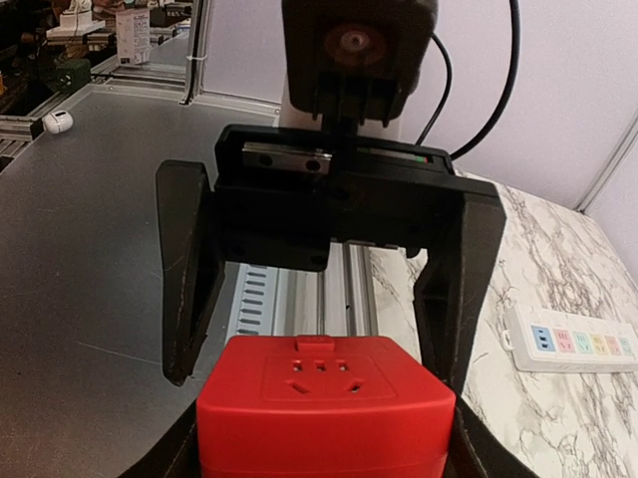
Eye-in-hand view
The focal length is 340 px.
Point column 576, row 92 lies at roughly 22.3 in from the camera.
The distance from the camera to point column 156, row 216 is 14.2 in.
The distance between the lens and point column 543, row 136 is 25.8 in.
Measured from the camera, point column 238, row 71 is 23.3 in away.
Seen from the camera, point column 291, row 290 lies at a depth of 13.2 in.
Seen from the camera, point column 262, row 133 lies at a depth of 5.4 in.
The range from the camera to point column 97, row 273 is 11.4 in.
